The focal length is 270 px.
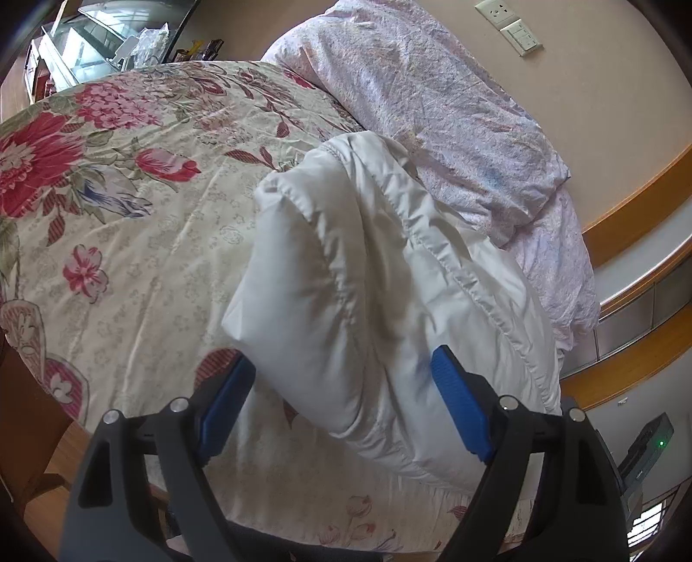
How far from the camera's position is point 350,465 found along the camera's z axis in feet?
0.425

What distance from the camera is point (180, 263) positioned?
11.8cm

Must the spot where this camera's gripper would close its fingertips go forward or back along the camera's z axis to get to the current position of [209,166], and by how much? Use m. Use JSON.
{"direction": "forward", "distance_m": 0.028}

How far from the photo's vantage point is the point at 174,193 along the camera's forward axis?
0.130 metres

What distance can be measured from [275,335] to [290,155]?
203 millimetres

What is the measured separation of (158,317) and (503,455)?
0.140m

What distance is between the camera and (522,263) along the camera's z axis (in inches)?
20.66

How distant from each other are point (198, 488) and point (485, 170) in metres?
0.579

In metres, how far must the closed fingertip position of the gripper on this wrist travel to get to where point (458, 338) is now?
0.062

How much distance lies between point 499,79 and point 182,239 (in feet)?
2.359

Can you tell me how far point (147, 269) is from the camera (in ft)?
0.338

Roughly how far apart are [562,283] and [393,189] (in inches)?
25.66

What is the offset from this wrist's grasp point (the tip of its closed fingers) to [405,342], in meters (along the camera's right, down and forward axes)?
(0.029, -0.006, -0.008)

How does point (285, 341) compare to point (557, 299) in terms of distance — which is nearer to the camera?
point (285, 341)

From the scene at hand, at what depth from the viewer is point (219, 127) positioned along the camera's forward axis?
182 millimetres

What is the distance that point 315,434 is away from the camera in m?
0.128

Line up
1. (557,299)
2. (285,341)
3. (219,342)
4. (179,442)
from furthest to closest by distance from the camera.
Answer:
(557,299)
(219,342)
(285,341)
(179,442)

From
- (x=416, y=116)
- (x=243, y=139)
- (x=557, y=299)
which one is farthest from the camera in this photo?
(x=557, y=299)

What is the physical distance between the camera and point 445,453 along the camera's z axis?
0.359 ft

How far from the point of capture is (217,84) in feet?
0.663

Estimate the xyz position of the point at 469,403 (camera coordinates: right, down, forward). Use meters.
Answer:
(0.043, 0.042, 0.078)

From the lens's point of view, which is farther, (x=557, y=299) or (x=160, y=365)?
(x=557, y=299)

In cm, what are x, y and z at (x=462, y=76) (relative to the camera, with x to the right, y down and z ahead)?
(23.1, -40.6, 36.6)

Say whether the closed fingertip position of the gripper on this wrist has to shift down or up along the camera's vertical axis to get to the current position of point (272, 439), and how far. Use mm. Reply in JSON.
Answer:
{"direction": "down", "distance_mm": 42}

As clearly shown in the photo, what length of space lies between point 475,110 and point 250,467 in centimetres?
60.3

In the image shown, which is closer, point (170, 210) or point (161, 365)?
point (161, 365)

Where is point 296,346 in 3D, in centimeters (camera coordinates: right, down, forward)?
(-1.6, 2.2, 8.8)
